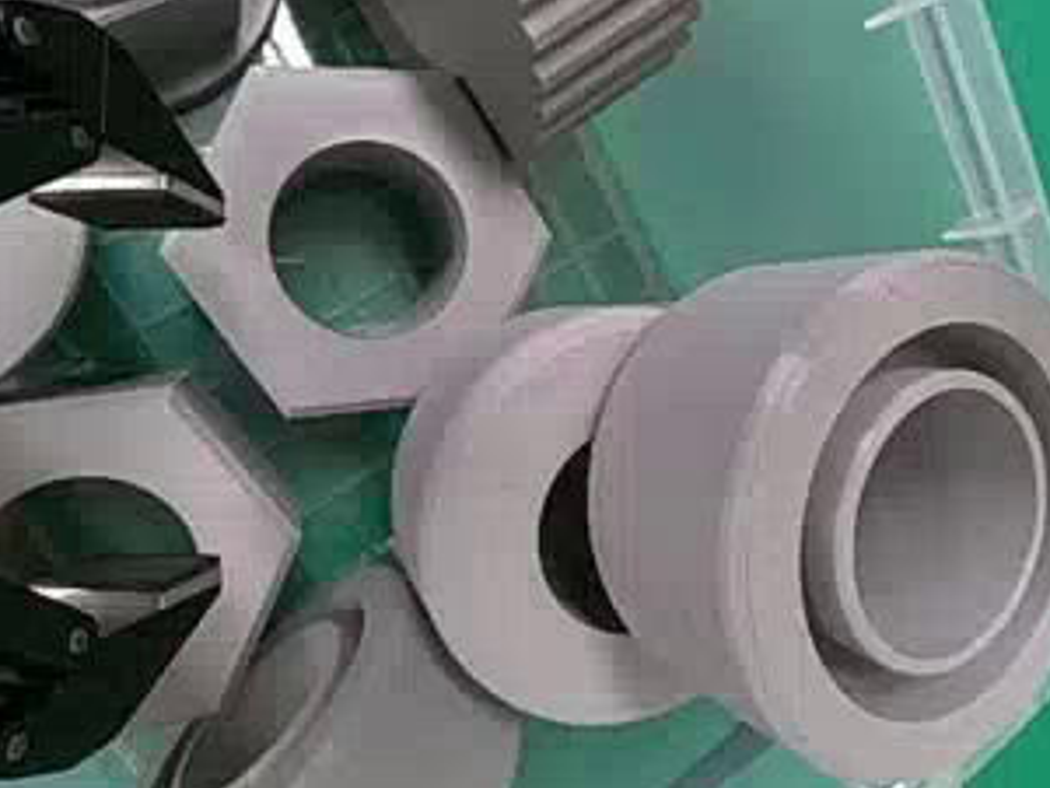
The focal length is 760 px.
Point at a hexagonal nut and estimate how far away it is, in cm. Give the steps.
Position in the image: (376, 124)
Endpoints: (218, 324), (482, 121)
Size in pixels = √((482 - 218)² + (324 - 121)²) = 333 px
True size ≈ 8.6 cm
Depth = focal length · true size / size in pixels = 760 · 8.6 / 333 = 19.6 cm
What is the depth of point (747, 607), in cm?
11.8
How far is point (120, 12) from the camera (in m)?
0.18
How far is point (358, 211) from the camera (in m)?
0.25
